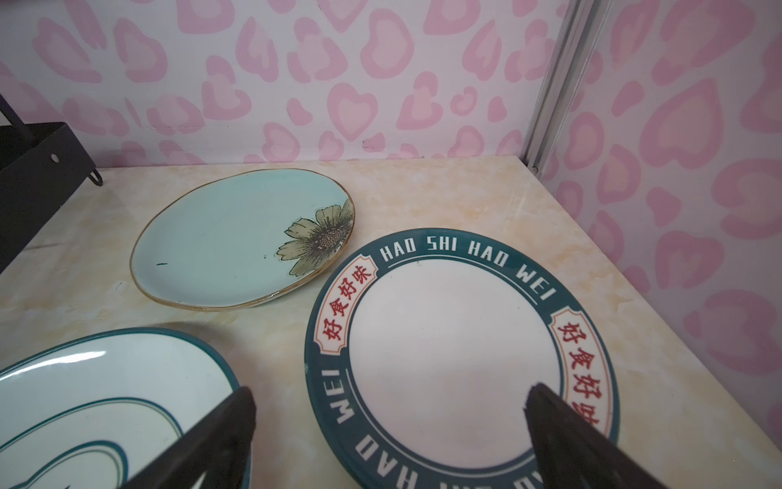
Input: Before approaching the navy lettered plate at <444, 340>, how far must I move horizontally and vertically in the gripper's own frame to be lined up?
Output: The gripper should go 4.3 cm right and 7.0 cm down.
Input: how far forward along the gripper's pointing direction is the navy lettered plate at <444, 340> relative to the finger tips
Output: 9.9 cm from the fingertips.
